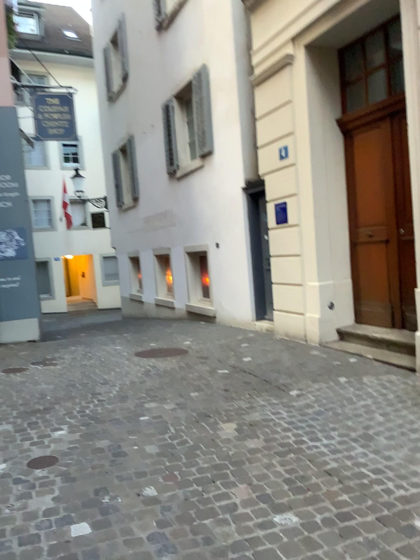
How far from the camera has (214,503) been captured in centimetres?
234

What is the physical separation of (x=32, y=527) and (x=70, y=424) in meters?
1.24

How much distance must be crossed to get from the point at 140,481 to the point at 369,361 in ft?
9.98

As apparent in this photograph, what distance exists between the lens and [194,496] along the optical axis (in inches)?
94.6

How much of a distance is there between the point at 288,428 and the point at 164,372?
191 centimetres

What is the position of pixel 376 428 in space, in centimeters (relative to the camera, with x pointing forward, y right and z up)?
(323, 116, -107)

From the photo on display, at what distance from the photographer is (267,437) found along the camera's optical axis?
3.13 metres

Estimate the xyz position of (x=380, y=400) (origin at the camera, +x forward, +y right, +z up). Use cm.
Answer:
(376, 139, -102)

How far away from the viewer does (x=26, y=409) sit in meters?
3.73

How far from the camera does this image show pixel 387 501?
92.0 inches

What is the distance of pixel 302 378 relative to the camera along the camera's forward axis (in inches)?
174

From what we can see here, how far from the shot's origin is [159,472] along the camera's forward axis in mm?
2660

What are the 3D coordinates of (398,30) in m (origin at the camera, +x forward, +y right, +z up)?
(4.25, 1.73, 2.22)

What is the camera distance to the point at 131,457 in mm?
2855

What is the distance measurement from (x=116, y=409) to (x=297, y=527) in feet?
6.43

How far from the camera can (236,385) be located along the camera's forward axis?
4.32 meters
